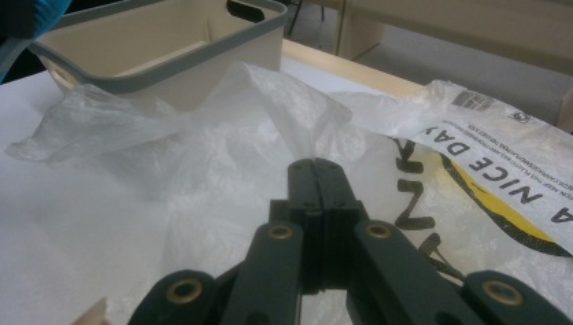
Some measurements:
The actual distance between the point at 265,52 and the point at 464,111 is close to 24.3 cm.
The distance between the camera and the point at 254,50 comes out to 36.9 cm.
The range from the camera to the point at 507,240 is 23.6 cm.
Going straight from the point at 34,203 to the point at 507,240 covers 40.4 cm.
